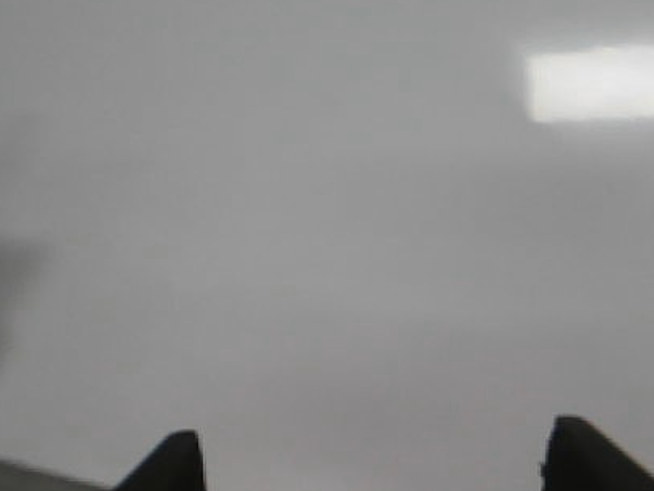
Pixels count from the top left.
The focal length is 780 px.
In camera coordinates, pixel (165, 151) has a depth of 31.3 cm.
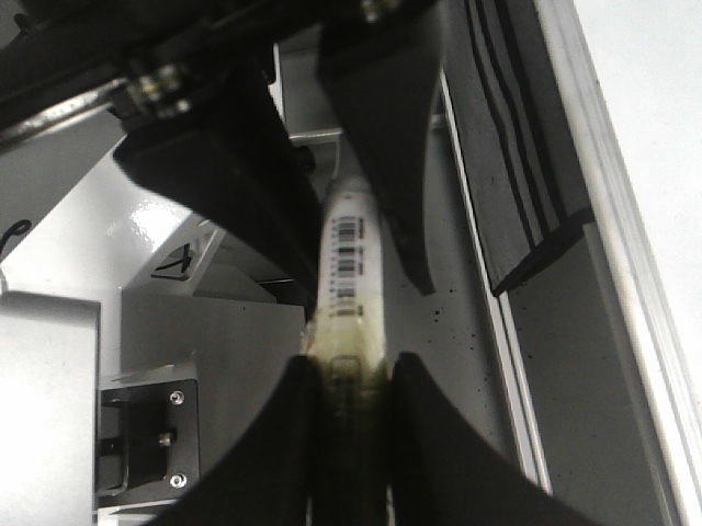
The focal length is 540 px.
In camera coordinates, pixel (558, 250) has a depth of 48.3 cm.
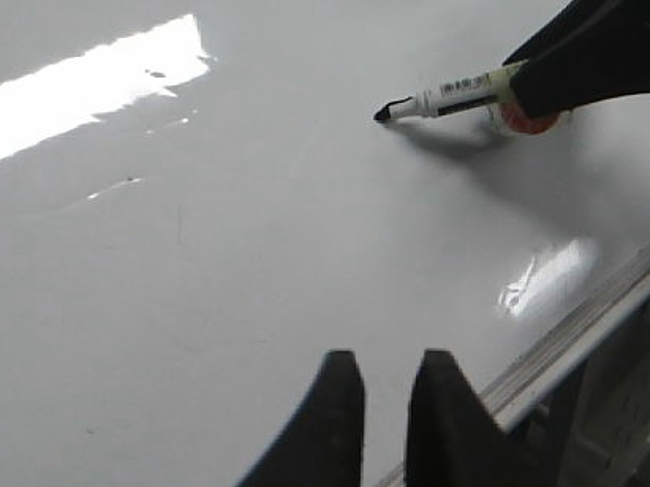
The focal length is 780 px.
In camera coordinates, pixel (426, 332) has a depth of 33.7 cm.
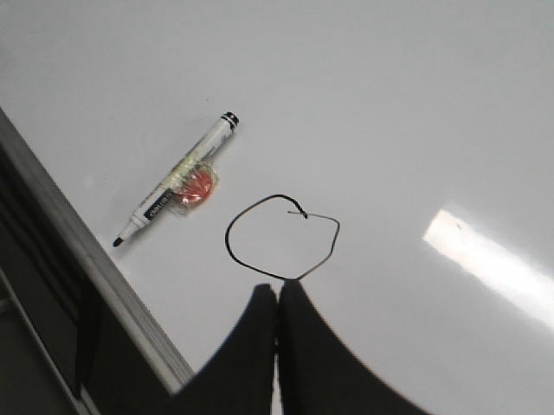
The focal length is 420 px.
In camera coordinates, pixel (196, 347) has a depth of 29.5 cm.
